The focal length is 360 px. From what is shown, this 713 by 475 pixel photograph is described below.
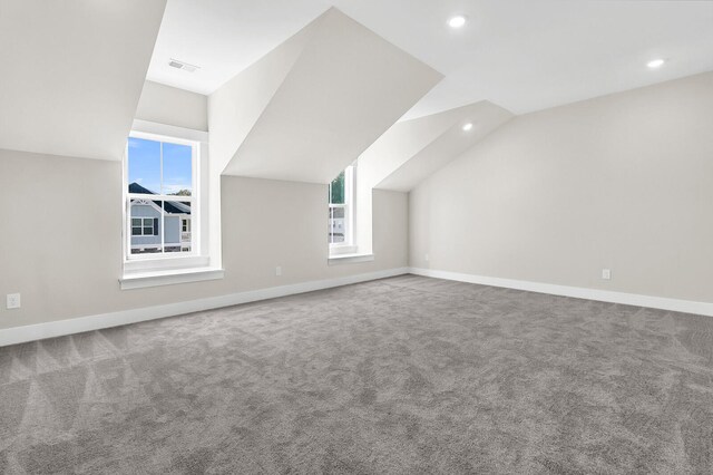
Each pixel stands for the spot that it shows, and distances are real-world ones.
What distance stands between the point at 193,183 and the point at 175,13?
2082mm

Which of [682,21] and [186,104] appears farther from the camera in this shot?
[186,104]

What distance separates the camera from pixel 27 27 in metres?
2.20

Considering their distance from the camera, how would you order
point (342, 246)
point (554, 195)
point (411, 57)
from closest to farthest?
point (411, 57) < point (554, 195) < point (342, 246)

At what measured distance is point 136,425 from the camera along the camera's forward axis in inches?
71.7

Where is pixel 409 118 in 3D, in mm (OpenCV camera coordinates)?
(838, -1880, 5633)

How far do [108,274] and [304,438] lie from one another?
2934 millimetres

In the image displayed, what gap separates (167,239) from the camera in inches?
168

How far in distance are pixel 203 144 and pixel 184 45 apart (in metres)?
1.34

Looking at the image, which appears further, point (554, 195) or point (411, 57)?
point (554, 195)

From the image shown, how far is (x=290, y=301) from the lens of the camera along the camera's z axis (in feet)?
15.2

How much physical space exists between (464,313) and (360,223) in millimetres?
2951

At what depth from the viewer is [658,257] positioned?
4223mm

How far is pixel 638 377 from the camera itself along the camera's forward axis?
2371mm

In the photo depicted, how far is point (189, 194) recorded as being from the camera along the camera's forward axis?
4434 mm

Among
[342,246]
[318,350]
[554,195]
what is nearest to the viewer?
[318,350]

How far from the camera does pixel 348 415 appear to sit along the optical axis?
1917mm

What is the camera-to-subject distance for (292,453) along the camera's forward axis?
1602 mm

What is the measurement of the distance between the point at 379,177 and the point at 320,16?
344cm

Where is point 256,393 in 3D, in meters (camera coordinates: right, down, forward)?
(-0.61, 0.94, 2.16)

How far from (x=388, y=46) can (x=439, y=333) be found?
272 centimetres

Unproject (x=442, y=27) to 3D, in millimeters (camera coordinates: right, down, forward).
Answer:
(729, -1772, 3000)

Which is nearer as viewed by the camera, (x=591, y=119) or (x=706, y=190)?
(x=706, y=190)
